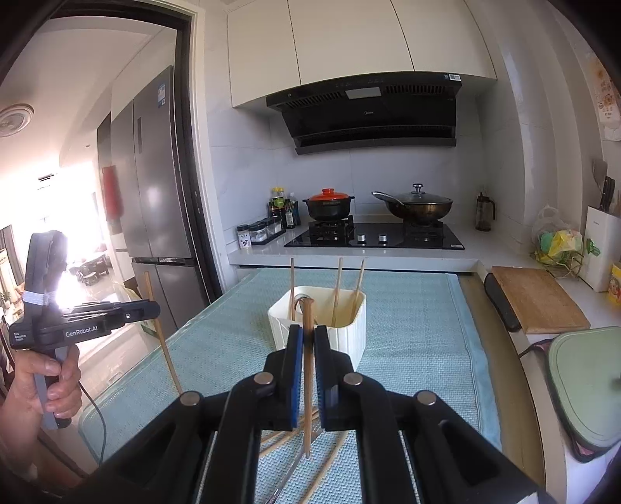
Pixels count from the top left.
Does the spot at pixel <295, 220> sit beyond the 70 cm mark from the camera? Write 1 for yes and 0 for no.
1
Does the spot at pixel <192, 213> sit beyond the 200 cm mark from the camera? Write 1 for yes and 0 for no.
0
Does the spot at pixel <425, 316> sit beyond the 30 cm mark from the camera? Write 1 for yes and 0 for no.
1
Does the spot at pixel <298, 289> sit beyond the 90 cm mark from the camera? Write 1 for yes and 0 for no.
0
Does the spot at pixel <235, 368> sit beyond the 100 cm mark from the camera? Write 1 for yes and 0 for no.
0
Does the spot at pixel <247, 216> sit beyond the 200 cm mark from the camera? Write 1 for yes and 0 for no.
0
